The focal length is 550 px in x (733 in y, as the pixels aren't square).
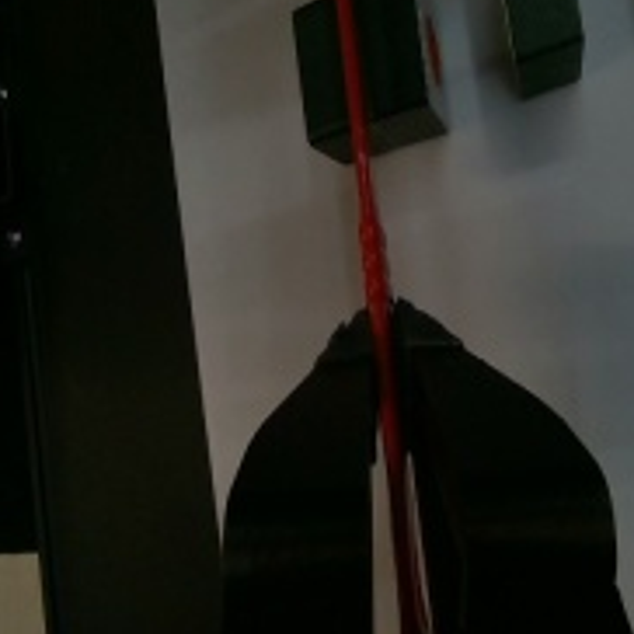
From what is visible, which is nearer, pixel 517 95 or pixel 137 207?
pixel 517 95

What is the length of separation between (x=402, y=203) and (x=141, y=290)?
12.9 cm

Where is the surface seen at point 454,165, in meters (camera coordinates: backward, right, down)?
(-0.203, 0.053, -0.044)

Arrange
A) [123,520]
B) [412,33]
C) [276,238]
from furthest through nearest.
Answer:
[123,520] > [276,238] > [412,33]

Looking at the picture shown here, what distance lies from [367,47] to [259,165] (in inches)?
2.94

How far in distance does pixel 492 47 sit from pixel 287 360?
125 mm

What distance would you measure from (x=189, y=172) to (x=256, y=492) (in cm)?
19.4

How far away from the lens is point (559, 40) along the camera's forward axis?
0.154m

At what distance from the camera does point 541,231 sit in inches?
7.56

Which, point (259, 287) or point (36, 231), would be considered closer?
point (259, 287)

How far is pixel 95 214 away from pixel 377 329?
0.198 meters

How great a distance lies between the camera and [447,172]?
20.5 cm

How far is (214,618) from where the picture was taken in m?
0.254

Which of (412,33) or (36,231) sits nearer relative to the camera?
(412,33)

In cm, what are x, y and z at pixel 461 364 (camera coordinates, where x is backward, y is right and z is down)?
(-10.3, 2.8, 0.7)

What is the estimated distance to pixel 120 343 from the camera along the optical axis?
0.269m

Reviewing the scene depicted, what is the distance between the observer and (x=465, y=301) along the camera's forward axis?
0.670 feet

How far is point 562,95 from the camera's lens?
0.187 meters

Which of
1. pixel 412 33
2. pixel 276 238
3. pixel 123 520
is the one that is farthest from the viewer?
pixel 123 520

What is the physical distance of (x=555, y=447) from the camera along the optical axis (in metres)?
0.077

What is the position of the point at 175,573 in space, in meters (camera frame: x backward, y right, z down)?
(-0.261, -0.064, 0.088)

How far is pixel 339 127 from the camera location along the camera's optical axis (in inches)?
6.90

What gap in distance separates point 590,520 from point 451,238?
14.3 centimetres
